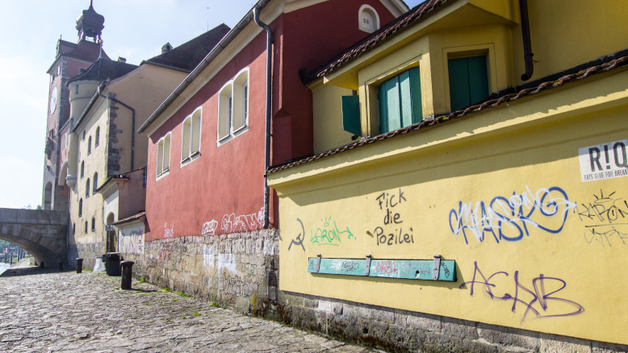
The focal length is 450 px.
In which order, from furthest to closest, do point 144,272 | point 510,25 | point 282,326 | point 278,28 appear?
point 144,272 > point 278,28 > point 282,326 > point 510,25

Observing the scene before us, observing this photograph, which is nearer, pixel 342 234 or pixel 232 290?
pixel 342 234

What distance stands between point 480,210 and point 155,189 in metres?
13.8

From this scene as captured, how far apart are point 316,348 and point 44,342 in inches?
158

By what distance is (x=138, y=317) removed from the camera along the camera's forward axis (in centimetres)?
866

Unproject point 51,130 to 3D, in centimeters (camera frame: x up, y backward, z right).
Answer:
(426, -4107, -2410)

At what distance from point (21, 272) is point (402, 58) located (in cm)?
2714

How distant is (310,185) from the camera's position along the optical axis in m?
7.34

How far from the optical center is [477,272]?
15.1 feet

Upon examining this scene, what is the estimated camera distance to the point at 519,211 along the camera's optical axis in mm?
4326

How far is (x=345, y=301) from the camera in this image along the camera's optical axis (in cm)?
635

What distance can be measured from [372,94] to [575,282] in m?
4.44

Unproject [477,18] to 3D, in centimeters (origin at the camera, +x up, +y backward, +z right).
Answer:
(205, -592, 212)

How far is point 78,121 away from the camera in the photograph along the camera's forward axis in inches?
1169

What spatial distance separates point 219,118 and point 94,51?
40.5 metres

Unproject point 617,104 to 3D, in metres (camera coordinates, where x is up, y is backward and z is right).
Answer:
(0.57, -3.60, 2.39)

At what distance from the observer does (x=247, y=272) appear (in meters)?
8.88

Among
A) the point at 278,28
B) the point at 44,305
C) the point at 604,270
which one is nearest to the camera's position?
the point at 604,270

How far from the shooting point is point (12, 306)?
33.9ft

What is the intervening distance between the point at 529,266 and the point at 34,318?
8770 millimetres

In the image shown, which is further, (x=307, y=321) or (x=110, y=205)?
(x=110, y=205)

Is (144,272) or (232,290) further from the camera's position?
(144,272)

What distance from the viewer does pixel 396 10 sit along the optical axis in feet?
38.2
